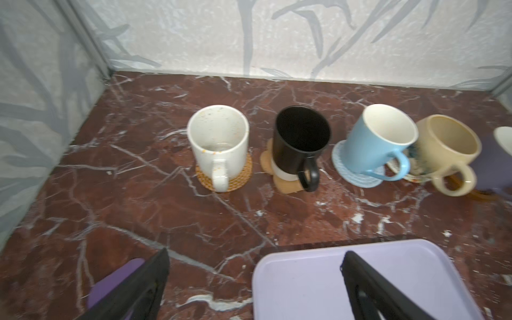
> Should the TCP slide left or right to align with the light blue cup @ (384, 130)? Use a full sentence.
Relative to the end effector, the light blue cup @ (384, 130) falls on the right.
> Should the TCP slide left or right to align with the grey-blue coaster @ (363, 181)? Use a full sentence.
Relative to the end effector, the grey-blue coaster @ (363, 181) falls on the right.
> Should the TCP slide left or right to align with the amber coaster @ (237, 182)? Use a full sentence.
Relative to the end effector, the amber coaster @ (237, 182) falls on the left.
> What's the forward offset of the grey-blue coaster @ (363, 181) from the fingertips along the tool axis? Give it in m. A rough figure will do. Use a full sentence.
Counting only the direction the gripper points, the grey-blue coaster @ (363, 181) is ahead of the jaw tips by 0.23 meters.
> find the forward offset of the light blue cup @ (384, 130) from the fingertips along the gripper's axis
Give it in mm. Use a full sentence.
Only counting the approach direction, the light blue cup @ (384, 130) is forward of the fingertip plane by 255 millimeters.
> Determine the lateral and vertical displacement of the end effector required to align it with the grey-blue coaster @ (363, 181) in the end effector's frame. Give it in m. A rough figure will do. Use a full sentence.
The sideways and vertical offset from the gripper's axis to the grey-blue coaster @ (363, 181) is 0.22 meters to the right and 0.11 meters down.
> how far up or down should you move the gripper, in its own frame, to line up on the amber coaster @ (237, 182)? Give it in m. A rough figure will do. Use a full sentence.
The TCP, moving up or down in the end effector's frame to center on the amber coaster @ (237, 182), needs to go 0.10 meters down.
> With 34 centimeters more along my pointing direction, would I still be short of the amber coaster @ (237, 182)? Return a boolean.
false
